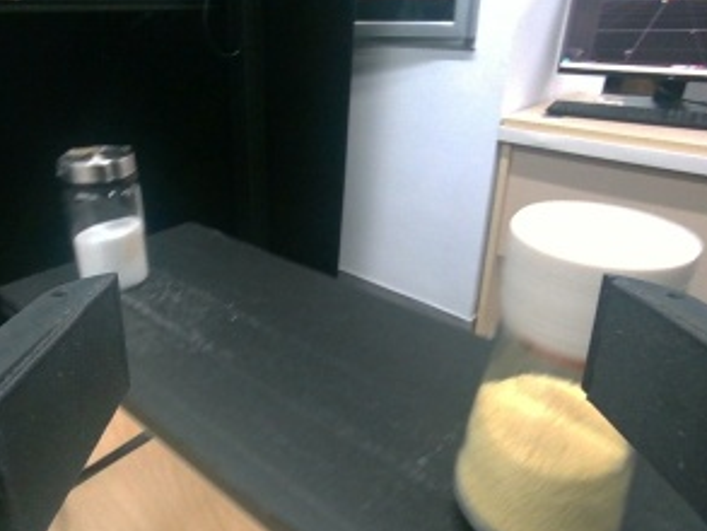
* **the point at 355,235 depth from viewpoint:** 2147 mm
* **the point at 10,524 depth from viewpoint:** 62 mm
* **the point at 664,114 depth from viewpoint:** 1579 mm
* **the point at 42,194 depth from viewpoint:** 1326 mm
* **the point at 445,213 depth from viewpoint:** 1863 mm
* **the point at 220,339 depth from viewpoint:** 369 mm
